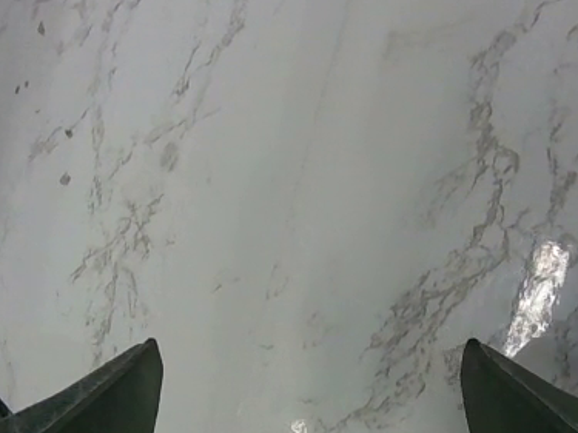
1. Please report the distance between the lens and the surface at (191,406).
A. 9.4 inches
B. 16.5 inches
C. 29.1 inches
A
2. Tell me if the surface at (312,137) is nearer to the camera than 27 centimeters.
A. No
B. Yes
B
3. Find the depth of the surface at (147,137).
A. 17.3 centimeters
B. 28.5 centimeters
B
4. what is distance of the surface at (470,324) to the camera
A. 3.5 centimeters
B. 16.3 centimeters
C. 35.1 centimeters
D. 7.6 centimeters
B
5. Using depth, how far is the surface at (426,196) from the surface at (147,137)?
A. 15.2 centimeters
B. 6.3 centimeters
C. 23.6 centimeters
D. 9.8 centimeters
A
